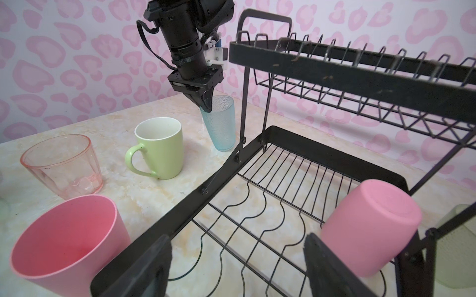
Camera's-eye view: which sideways move, right or left, would carry the gripper clear of the opaque pink tumbler at pixel (371, 226)?

left

If a ripple spread out evenly in all directions from the camera, which object would it pass first, the frosted teal tumbler at pixel (219, 120) or the opaque pink tumbler at pixel (371, 226)?

the opaque pink tumbler

Suppose someone stood far beyond both objects, looking straight back toward the camera. Which would be nearer to them, the opaque pink tumbler at pixel (371, 226) or the pale-green mug?

the pale-green mug

If y coordinates were measured upward from the bottom edge of the photo, which of the opaque pink tumbler at pixel (371, 226) or the pale-green mug would have the smaller y?

the opaque pink tumbler

Counting items across the picture from one side, which side, right or left, should you count from for the frosted teal tumbler at pixel (219, 120) to be counted after the opaque pink tumbler at pixel (371, 226)?

right

In the camera image, with column numbers increasing leftward, does the pale-green mug have a larger or smaller column number than the gripper?

larger

